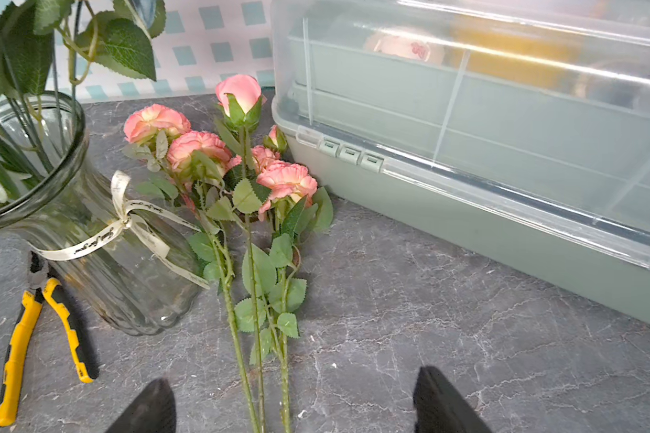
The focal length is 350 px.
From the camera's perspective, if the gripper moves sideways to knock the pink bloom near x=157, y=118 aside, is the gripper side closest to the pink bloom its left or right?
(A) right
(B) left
(B)
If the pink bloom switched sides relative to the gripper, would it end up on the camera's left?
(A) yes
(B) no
(B)
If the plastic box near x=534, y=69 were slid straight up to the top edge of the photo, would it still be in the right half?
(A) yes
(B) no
(A)
